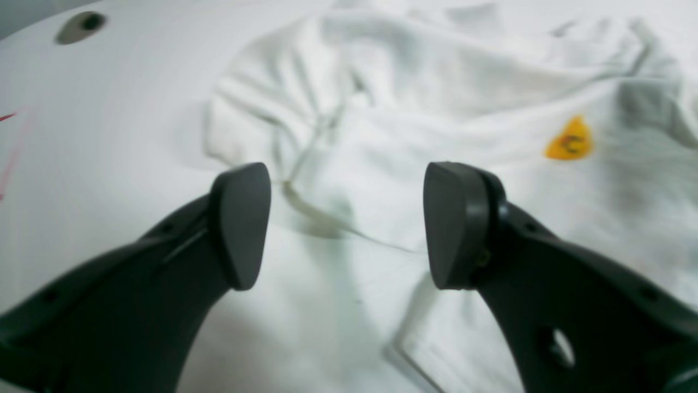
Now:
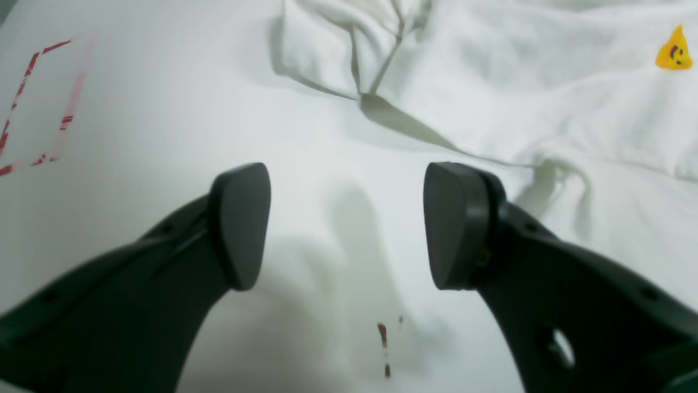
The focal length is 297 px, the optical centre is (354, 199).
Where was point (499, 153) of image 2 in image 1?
[403, 241]
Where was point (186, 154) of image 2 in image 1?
[103, 238]
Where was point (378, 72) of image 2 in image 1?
[296, 164]
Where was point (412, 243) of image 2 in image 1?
[321, 337]
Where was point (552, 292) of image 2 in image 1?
on the gripper
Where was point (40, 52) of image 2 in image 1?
out of view
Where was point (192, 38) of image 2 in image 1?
[128, 115]
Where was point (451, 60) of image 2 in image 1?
[358, 159]
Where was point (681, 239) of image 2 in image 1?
hidden
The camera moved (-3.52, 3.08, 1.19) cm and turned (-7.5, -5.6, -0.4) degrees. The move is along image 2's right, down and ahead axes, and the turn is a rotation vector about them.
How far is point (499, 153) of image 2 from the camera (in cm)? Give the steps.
Same point in image 1: (403, 241)
Lens distortion: small
Corrected for the turn = (403, 241) rotated by (7.5, 5.6, 0.4) degrees = (433, 203)
Parallax in x = 433 - 499 = -66 px
Pixels from centre = 433 - 354 = 79 px
Depth = (focal length · move right - pixels from centre · move ahead) / parallax = (297 · (-3.52) - 79 · 1.19) / (-66) = (-1045.44 - 94.01) / (-66) = -1139.45 / (-66) = 17.3 cm
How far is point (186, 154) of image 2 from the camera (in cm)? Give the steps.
Same point in image 1: (103, 238)
Lens distortion: small
Corrected for the turn = (103, 238) rotated by (7.5, 5.6, 0.4) degrees = (151, 196)
Parallax in y = 196 - 154 = 42 px
Pixels from centre = 196 - 199 = -3 px
Depth = (focal length · move down - pixels from centre · move ahead) / parallax = (297 · 3.08 - (-3) · 1.19) / 42 = (914.76 - (-3.57)) / 42 = 918.33 / 42 = 21.9 cm
